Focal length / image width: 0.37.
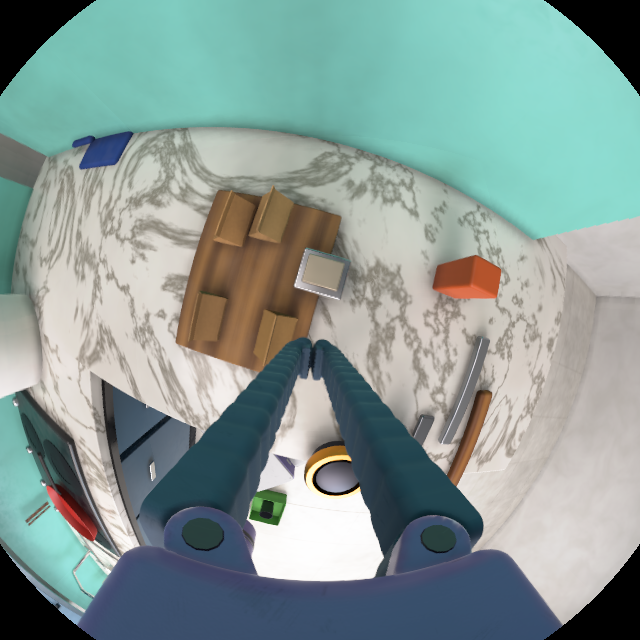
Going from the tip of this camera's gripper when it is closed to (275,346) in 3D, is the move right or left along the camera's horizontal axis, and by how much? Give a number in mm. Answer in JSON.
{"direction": "left", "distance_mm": 54}

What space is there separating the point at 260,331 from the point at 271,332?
2.02 inches

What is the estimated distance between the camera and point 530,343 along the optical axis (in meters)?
0.413

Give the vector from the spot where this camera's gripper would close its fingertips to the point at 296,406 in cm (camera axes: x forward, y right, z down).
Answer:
(10.1, -3.1, 10.6)

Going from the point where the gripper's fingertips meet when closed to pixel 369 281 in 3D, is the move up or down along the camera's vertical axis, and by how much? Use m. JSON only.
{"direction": "up", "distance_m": 0.113}

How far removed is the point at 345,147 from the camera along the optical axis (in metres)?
0.366

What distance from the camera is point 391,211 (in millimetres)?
379

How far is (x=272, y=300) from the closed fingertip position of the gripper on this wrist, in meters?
0.124

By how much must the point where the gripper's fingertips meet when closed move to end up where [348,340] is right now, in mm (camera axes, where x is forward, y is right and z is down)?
(95, 59, -14)

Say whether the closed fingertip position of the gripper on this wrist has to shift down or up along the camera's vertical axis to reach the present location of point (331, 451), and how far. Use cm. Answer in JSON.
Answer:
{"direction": "down", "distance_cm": 17.6}

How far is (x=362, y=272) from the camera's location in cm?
38.6

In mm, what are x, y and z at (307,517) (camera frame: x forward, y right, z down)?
(1445, -102, 1610)

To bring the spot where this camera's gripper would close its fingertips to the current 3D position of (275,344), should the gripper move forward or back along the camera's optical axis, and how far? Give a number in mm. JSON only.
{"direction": "forward", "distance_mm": 38}

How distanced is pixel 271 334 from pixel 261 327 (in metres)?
0.051

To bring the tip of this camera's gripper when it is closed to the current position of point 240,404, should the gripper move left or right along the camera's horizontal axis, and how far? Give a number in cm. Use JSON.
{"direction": "left", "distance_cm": 2.9}

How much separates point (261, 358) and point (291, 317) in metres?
0.078

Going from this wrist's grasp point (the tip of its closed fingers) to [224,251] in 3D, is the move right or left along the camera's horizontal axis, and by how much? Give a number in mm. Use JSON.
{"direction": "left", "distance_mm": 149}

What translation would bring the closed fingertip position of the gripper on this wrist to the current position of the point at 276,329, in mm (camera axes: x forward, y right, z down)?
(32, -51, -35)

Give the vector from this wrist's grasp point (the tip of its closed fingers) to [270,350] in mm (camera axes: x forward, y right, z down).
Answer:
(33, -61, -4)

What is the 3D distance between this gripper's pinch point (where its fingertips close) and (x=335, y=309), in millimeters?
117
